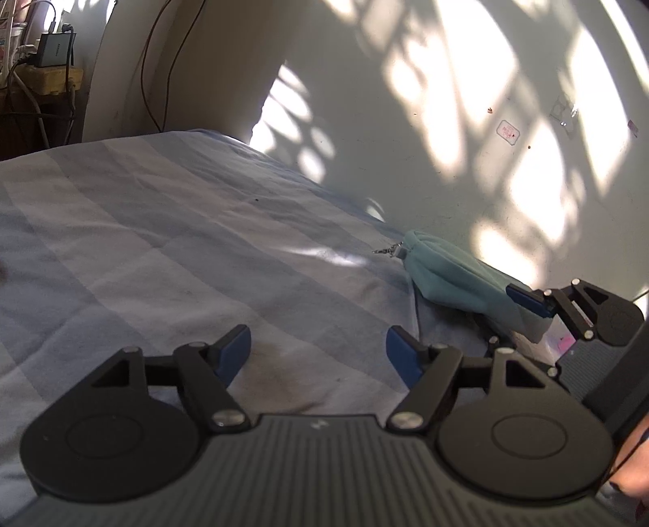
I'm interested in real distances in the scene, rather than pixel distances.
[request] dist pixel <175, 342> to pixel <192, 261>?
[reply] 6.9 cm
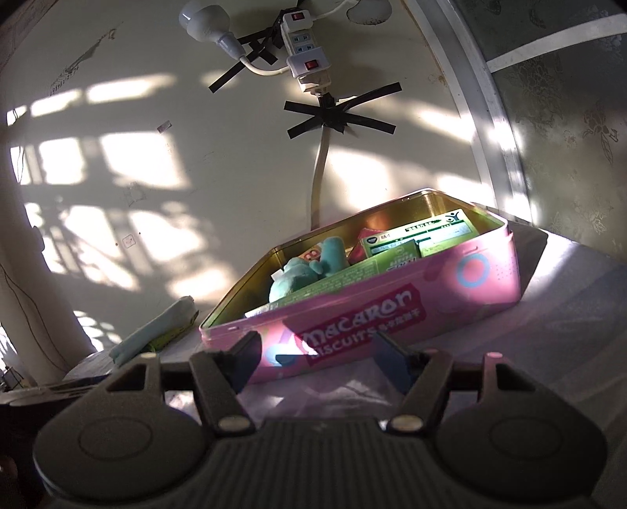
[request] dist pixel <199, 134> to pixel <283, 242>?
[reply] 27.6 cm
